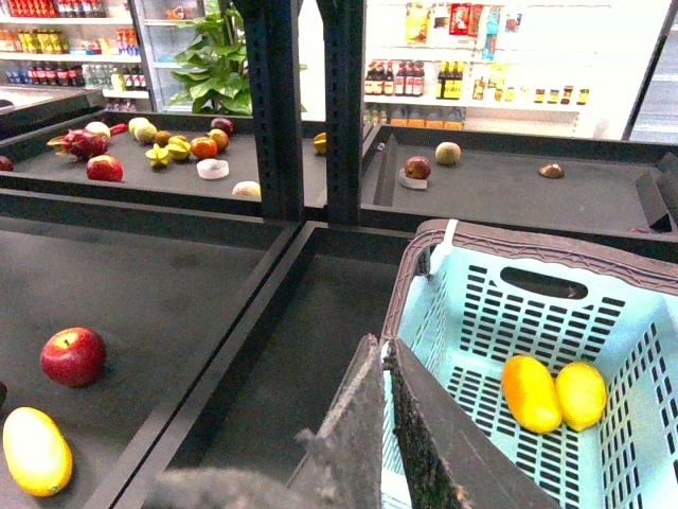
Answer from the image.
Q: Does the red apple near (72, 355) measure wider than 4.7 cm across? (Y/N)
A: Y.
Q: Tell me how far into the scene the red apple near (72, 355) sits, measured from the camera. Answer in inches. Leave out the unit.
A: 23.3
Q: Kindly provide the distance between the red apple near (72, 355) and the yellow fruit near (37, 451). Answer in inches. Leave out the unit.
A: 5.5
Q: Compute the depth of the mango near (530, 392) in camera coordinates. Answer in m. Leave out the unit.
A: 0.537
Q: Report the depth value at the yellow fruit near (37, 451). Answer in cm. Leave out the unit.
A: 48.7
